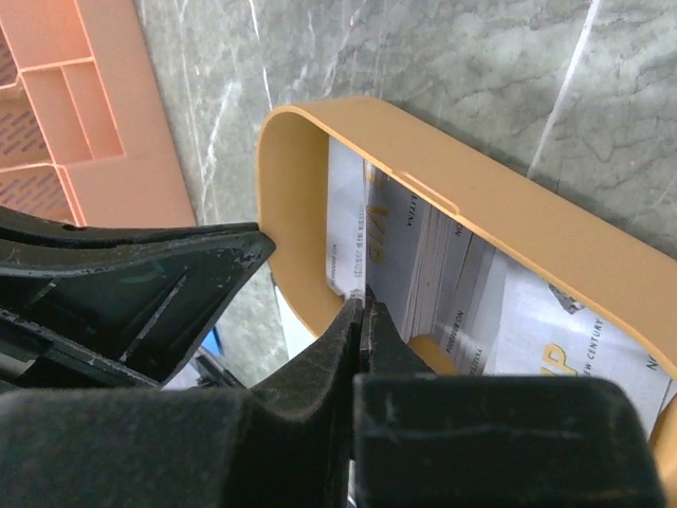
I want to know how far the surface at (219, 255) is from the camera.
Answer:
20.9 centimetres
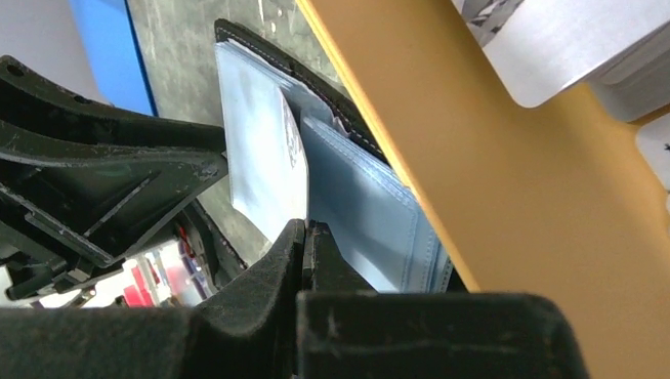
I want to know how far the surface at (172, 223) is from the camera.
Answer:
44.3 centimetres
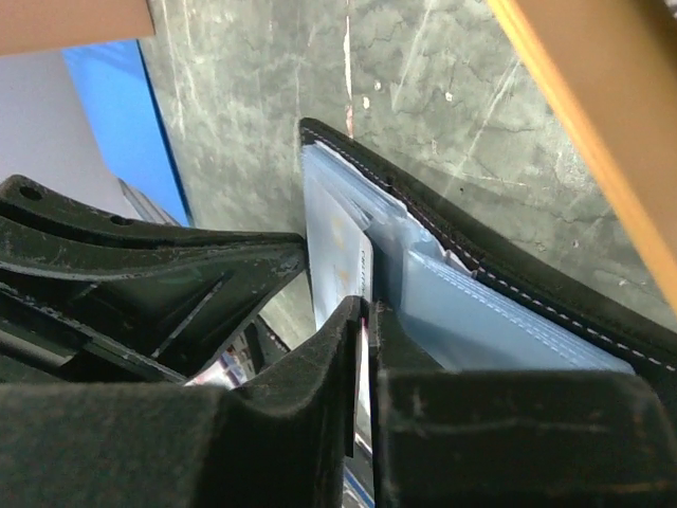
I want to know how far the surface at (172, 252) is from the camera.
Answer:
19.7 centimetres
